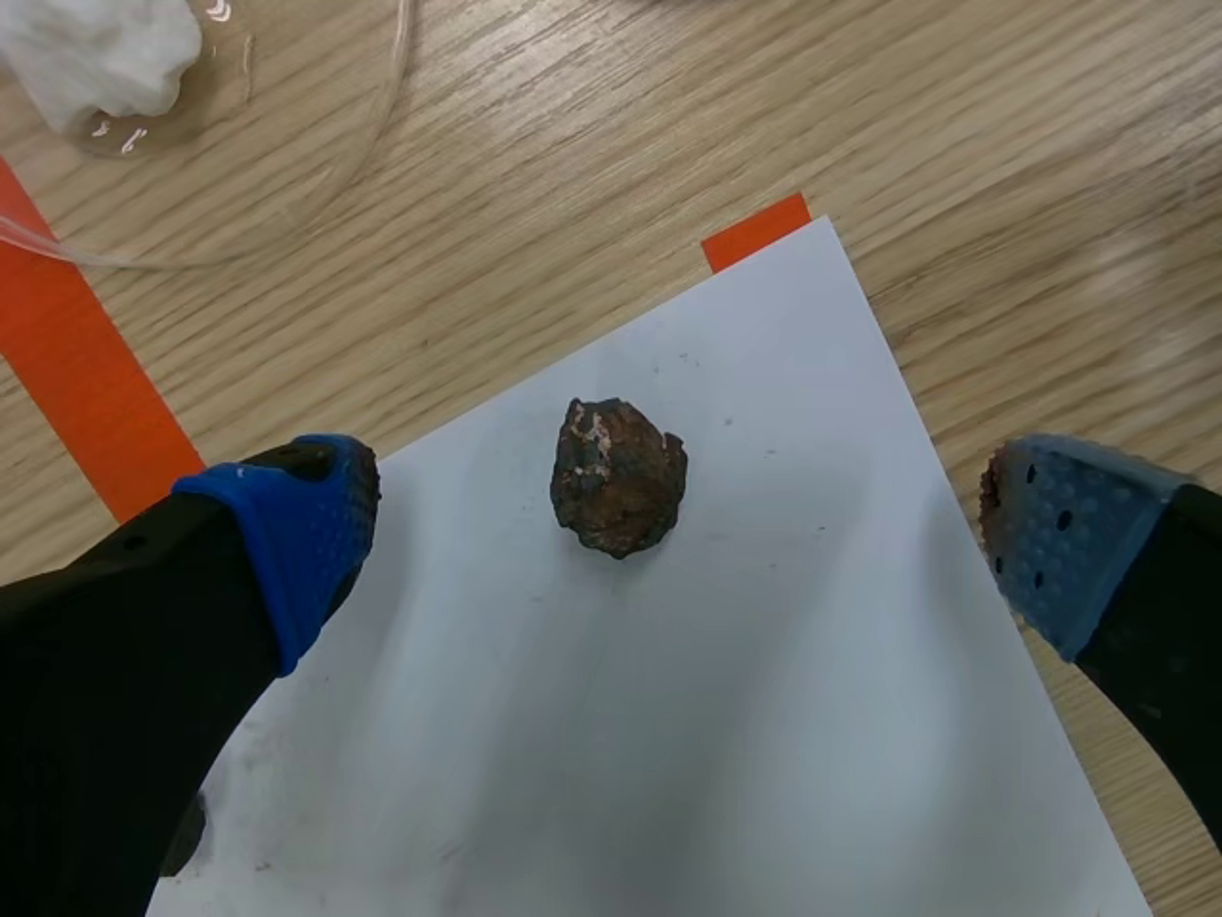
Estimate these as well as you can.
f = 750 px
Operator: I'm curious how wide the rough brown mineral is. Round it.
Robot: ~2 centimeters
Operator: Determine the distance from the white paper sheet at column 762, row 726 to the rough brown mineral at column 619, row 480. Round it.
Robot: ~6 centimeters
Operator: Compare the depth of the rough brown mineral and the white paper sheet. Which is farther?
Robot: The white paper sheet
